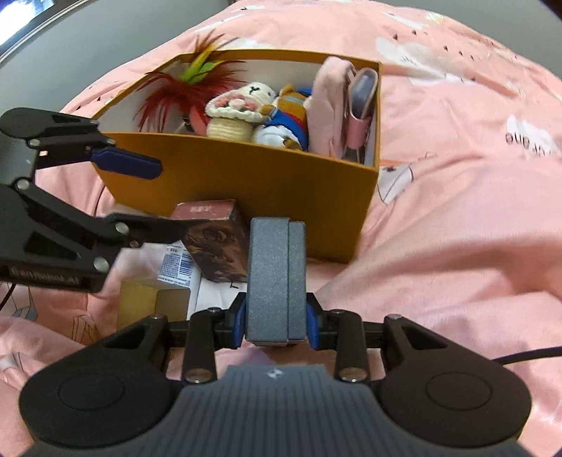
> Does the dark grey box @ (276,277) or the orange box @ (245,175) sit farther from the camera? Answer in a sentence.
The orange box is deeper.
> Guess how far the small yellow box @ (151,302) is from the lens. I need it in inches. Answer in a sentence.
The camera is 7.5 in from the small yellow box @ (151,302).
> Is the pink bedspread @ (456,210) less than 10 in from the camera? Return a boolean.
True
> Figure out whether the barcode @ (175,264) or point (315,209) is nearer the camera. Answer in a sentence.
Point (315,209) is closest.
